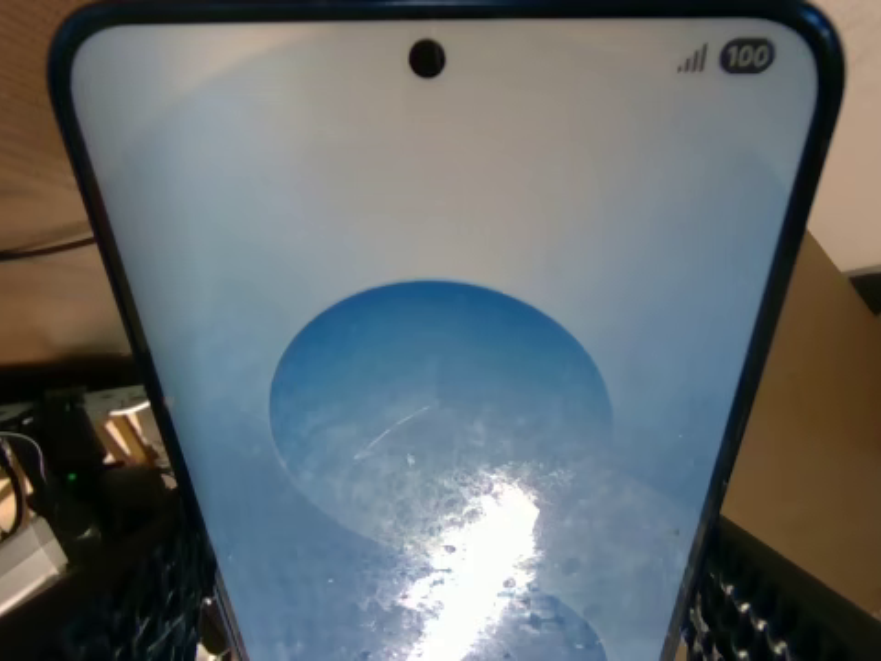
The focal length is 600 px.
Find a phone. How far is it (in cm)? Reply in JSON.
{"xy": [450, 204], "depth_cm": 6.5}
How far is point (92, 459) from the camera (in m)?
0.498
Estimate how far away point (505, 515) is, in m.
0.084
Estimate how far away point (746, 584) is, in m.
0.079
